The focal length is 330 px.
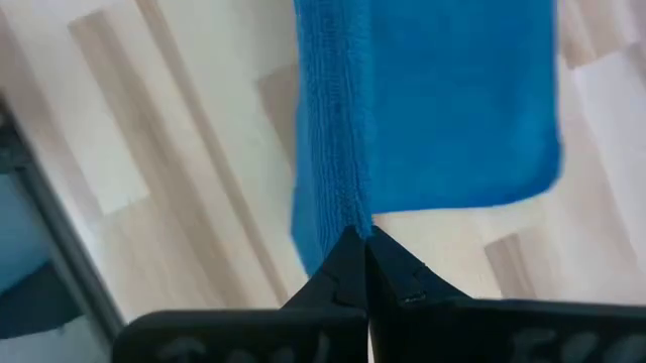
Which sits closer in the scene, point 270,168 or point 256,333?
point 256,333

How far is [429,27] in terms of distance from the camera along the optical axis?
0.193 m

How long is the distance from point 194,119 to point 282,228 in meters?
0.086

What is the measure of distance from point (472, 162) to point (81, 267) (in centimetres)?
26.1

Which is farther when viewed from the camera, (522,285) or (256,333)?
(522,285)

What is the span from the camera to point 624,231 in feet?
0.674

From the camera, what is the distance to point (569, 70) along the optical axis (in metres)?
0.194

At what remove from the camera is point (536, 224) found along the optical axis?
0.206 metres

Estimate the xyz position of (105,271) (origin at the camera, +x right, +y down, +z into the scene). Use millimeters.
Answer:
(-143, 58, 212)

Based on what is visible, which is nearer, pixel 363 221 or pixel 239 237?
pixel 363 221

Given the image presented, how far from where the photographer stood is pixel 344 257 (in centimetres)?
8.1

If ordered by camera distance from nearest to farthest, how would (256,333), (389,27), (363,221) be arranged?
(256,333) → (363,221) → (389,27)

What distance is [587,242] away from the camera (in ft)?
0.677

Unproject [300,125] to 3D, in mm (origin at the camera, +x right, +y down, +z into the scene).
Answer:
(-14, -35, 199)

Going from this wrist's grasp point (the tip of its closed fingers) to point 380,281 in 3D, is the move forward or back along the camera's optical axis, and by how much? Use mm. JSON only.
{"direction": "back", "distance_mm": 33}

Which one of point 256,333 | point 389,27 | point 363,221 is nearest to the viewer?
point 256,333

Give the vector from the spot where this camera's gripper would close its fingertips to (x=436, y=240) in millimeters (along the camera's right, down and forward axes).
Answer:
(61, 18, 99)

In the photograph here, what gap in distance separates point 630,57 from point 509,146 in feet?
0.278

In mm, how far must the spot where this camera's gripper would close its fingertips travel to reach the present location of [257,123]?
117

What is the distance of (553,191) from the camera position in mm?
203

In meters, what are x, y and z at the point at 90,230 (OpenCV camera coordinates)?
(-0.150, 0.031, 0.209)

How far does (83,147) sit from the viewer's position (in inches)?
8.01

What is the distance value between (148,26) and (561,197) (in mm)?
274

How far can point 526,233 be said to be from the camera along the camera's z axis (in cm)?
20.6

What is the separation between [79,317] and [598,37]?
373 mm

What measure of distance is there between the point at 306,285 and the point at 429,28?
0.596 ft

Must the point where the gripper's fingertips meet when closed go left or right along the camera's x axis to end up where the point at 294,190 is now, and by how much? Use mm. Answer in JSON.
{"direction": "left", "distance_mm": 29}
